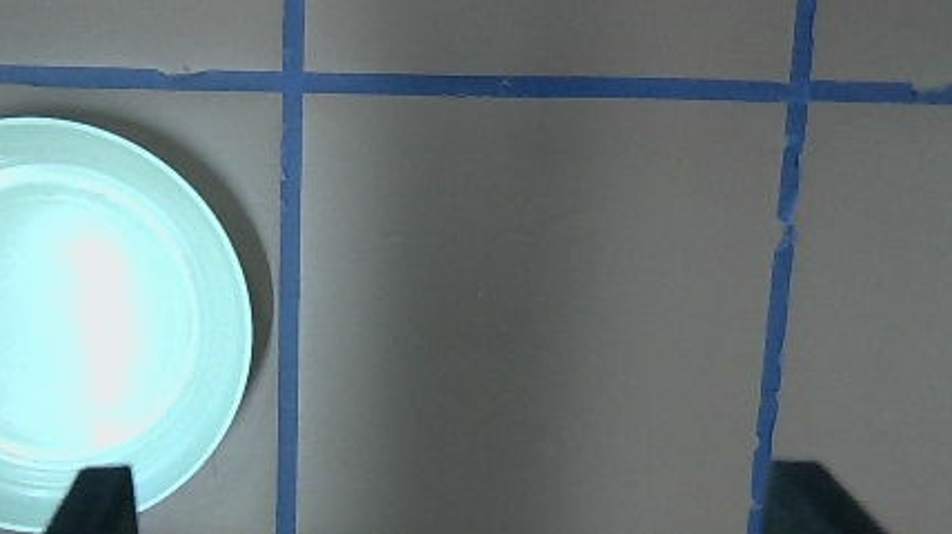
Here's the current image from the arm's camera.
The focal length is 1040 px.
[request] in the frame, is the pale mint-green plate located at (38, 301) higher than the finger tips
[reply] yes
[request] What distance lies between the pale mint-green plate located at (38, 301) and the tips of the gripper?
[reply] 385 mm
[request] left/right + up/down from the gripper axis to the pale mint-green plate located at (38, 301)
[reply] 180 mm left, 60 mm down
